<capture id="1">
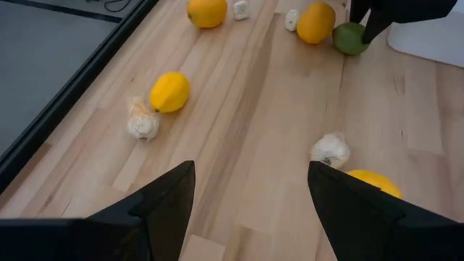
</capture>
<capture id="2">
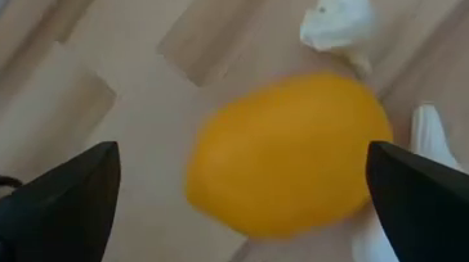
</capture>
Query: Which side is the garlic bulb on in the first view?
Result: left
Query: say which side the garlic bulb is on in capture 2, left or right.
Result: right
